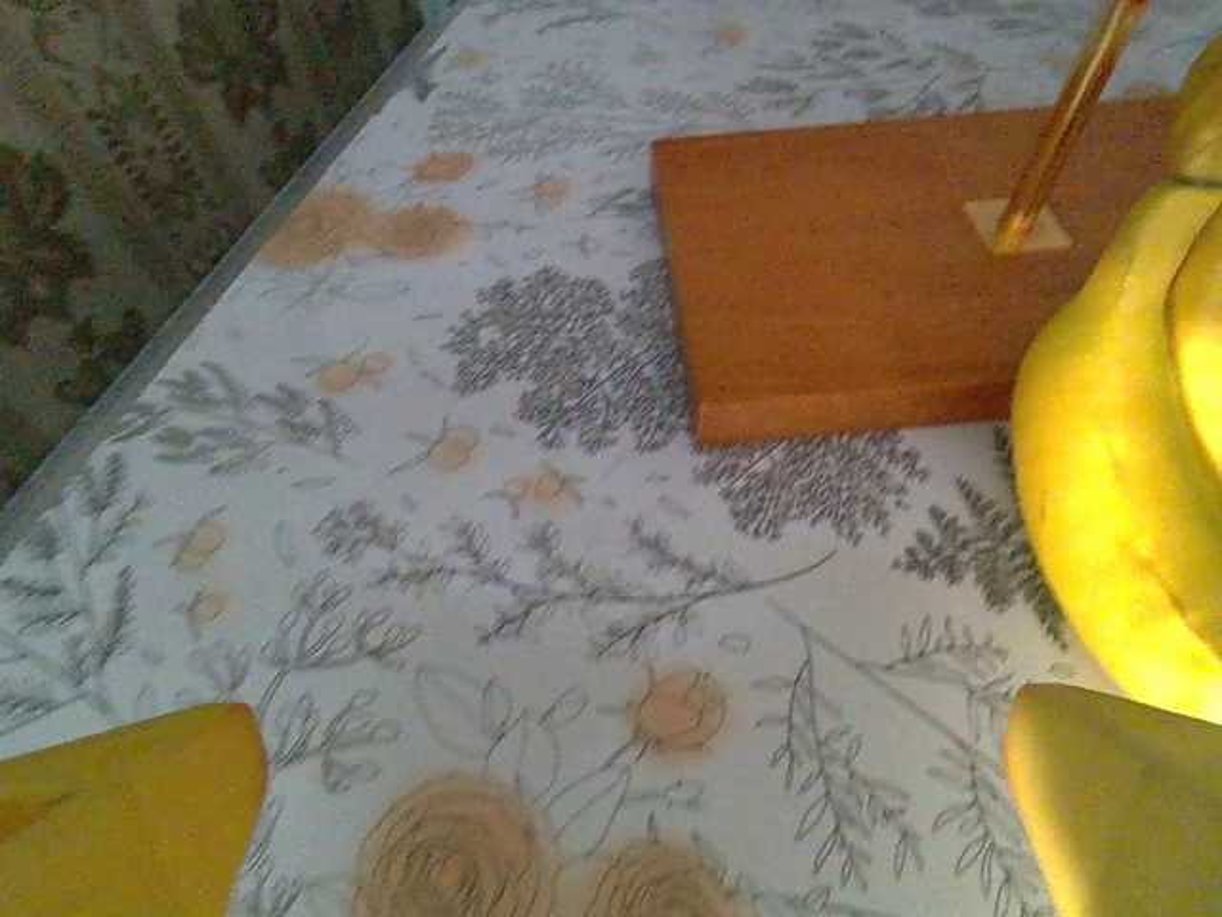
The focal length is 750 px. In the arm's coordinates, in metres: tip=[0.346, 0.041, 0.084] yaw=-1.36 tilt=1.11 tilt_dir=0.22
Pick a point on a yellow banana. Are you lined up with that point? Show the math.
Yellow banana: pixel (1127, 478)
Spot straight below the gripper: (642, 841)
Offset right in the image ≈ 0.104 m
Offset up in the image ≈ 0.060 m
Image right, in the arm's axes = (cos(yaw), sin(yaw)) = (cos(-1.36), sin(-1.36)) = (0.209, -0.978)
Image up, in the arm's axes = (-sin(yaw), cos(yaw)) = (0.978, 0.209)
Move = offset right · image right + offset up · image up = 0.104 · (0.209, -0.978) + 0.060 · (0.978, 0.209) = (0.080, -0.089) m
Target = tip + move = (0.346, 0.041) + (0.080, -0.089) = (0.426, -0.048) m
Length of the move = √(0.080² + (-0.089)²) = 0.120 m
Lined up (within 0.02 m)? 0.120 ≥ 0.02, so no
